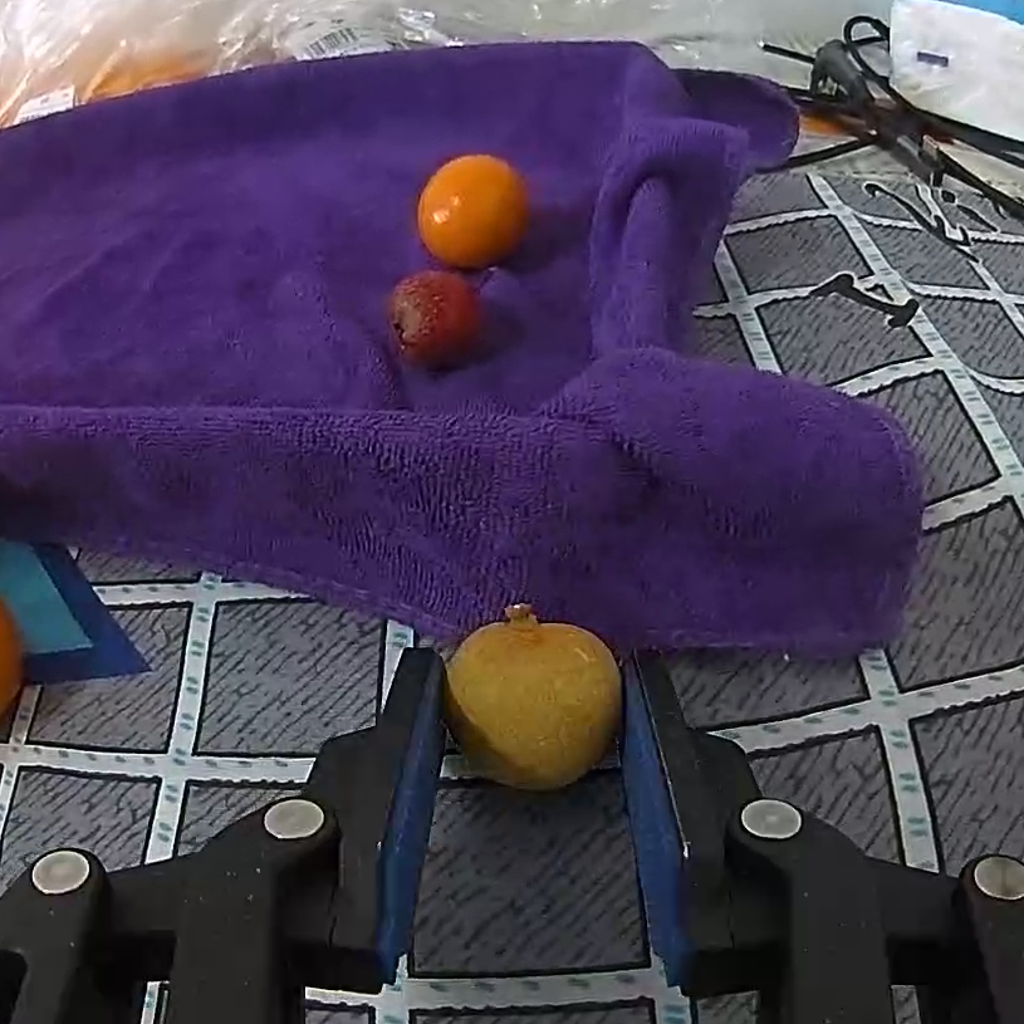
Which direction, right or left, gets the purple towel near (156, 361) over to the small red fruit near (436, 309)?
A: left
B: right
B: right
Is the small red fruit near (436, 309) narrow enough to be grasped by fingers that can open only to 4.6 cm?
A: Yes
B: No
A: Yes
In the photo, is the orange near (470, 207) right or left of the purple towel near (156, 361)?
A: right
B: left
A: right
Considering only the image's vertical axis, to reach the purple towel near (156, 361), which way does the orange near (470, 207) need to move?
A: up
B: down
B: down
